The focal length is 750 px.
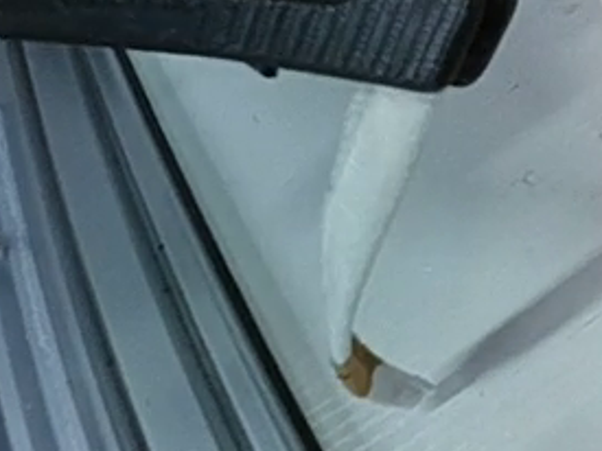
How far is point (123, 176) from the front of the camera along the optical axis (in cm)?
28.1

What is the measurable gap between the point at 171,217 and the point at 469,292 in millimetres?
107

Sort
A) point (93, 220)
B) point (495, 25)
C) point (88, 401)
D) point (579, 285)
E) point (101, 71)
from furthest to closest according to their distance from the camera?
point (101, 71) → point (93, 220) → point (88, 401) → point (579, 285) → point (495, 25)

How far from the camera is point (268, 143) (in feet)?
0.868

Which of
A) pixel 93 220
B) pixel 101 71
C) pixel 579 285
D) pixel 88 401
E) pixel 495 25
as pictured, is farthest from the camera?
pixel 101 71

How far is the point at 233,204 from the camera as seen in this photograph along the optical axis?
0.258 metres

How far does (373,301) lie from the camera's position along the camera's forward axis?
219 millimetres

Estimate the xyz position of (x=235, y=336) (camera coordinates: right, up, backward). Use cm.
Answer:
(-2.0, -3.3, -22.5)

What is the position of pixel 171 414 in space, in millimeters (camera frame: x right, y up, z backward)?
(-38, -56, -217)

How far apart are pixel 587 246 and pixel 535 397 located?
0.045m

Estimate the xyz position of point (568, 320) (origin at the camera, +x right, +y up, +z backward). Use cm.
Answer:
(7.1, -2.6, -19.1)

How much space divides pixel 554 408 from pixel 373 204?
0.105 m

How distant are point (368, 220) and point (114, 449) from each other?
0.146 meters

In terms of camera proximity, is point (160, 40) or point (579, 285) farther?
point (579, 285)

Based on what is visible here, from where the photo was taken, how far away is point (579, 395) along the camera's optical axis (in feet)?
0.592

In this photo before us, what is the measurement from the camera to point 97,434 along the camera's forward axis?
223mm

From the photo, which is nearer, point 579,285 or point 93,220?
point 579,285

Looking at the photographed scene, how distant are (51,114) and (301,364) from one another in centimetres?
16.6

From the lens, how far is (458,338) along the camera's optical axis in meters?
0.202

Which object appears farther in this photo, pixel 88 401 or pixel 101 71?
pixel 101 71

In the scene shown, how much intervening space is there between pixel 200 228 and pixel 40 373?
0.074 meters

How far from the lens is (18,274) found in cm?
26.9

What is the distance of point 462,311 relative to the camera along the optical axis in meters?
0.205
